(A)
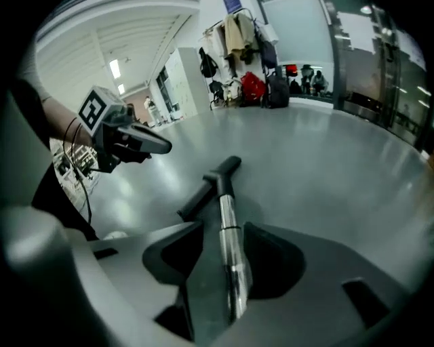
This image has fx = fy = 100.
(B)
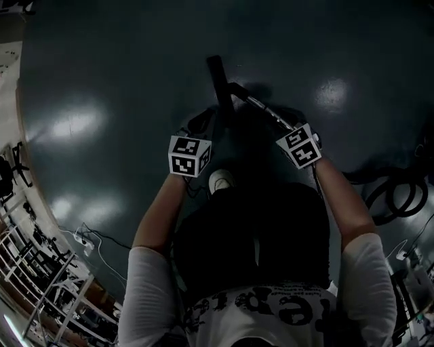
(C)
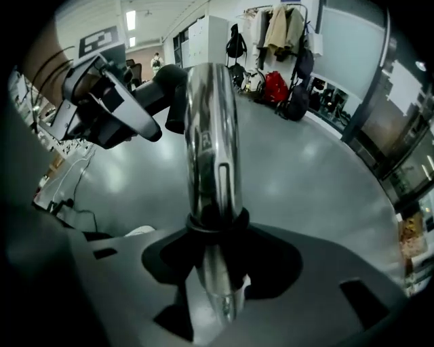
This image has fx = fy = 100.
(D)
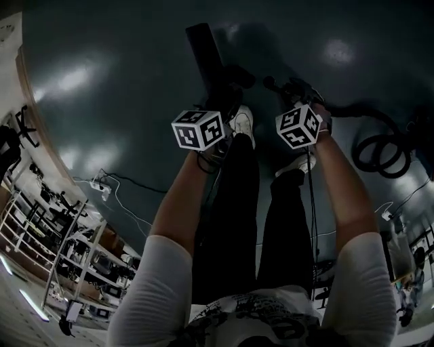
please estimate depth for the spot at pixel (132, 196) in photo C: About 0.421 m
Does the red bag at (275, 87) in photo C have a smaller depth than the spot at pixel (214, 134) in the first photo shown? No
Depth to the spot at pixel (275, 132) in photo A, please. About 0.517 m
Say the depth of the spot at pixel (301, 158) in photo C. About 0.608 m
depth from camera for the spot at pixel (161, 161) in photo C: About 0.562 m
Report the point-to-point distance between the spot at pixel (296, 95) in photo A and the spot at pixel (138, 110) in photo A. About 7.500 m
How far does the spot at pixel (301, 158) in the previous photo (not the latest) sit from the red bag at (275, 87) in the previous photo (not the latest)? About 0.952 m
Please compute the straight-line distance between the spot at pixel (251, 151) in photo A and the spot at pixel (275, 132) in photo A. About 0.253 m
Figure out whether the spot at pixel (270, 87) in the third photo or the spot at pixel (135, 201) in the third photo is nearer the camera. The spot at pixel (135, 201) in the third photo
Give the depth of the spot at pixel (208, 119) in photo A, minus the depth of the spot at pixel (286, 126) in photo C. 0.253 m
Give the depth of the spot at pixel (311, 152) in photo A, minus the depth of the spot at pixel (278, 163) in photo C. -0.247 m
